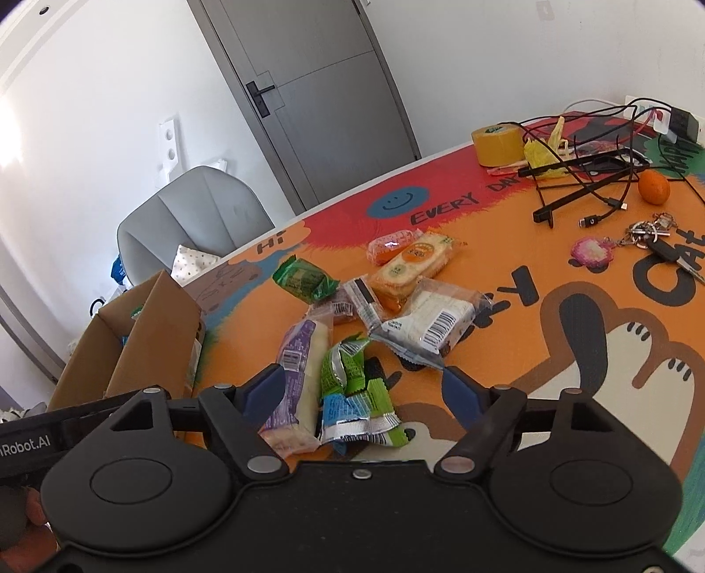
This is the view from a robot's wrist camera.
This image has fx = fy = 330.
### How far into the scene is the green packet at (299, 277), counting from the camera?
28.9 cm

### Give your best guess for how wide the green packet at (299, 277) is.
3.3 cm

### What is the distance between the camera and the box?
27.4 cm

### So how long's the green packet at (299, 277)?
5.3 cm

